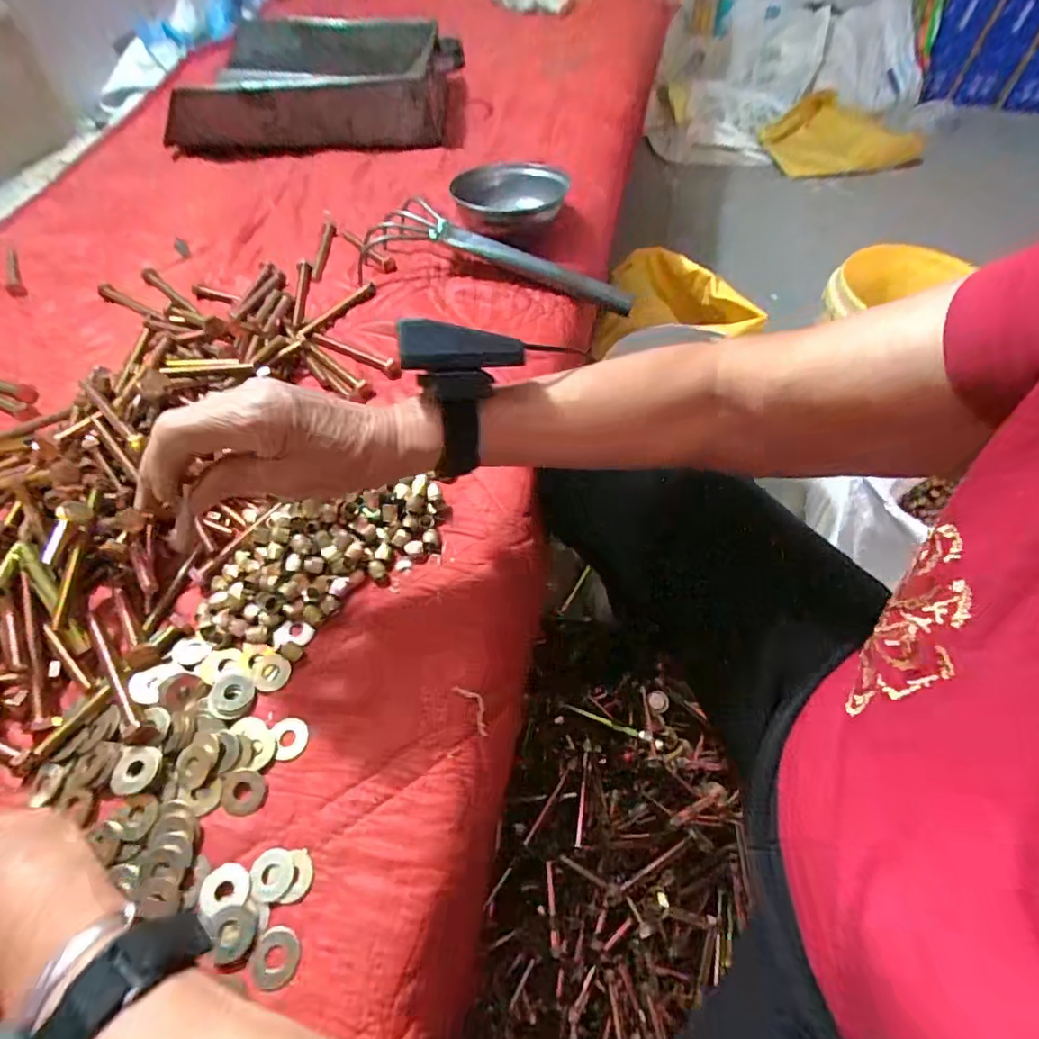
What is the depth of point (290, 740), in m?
0.334
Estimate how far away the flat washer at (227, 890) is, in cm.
29.3
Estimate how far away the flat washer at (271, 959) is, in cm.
27.9
